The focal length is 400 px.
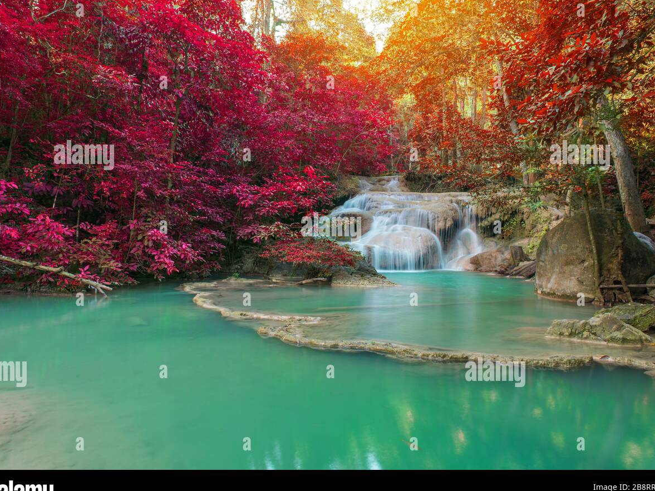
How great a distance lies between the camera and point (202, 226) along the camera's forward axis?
10.2 metres

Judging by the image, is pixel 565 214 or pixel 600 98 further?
pixel 565 214

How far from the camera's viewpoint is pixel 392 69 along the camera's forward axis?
14.9 metres

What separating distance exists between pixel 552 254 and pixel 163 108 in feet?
27.9

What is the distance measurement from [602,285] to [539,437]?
5.22 m

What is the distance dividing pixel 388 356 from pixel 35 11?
9.20 metres

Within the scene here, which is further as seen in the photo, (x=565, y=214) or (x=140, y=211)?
(x=565, y=214)

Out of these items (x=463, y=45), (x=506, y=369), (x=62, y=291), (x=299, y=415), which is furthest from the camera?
(x=463, y=45)

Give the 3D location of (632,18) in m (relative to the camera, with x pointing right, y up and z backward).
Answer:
(2.82, 2.11, -3.76)

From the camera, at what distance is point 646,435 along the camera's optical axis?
2312mm

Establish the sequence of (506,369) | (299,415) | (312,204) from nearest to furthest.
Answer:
(299,415)
(506,369)
(312,204)

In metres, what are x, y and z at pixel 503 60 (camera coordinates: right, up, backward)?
(2.68, 2.82, -6.19)

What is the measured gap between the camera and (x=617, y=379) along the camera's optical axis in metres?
3.17

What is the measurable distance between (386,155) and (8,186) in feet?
61.4

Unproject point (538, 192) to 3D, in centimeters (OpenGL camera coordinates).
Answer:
(363, 91, -694)

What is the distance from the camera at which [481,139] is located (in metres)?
8.18

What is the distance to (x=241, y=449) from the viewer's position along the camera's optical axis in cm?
215

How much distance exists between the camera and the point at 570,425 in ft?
8.02

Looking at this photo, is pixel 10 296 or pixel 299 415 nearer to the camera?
pixel 299 415

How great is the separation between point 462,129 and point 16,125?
904 cm

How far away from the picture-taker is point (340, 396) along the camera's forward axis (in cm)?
289

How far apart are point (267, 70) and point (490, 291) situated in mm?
8249

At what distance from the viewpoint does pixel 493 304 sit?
6730 millimetres
